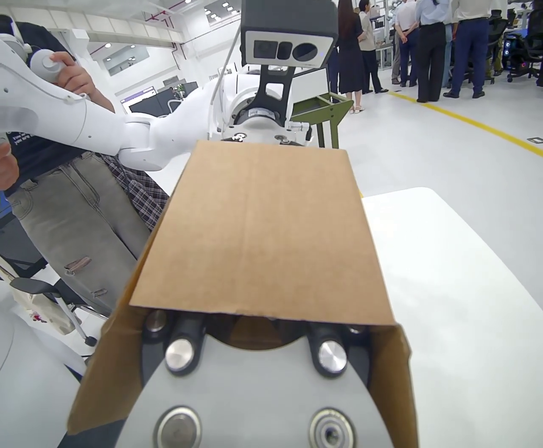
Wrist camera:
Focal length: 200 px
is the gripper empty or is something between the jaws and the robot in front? something is there, a box
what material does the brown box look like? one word Cardboard
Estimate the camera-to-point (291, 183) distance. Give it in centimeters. 8.6
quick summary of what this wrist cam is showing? A gripper at a brown cardboard box, with a white robot behind it, a person holding something at the left and a group of people standing in the background of a bright workspace.
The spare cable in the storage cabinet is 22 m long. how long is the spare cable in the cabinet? The spare cable is 22 m long.
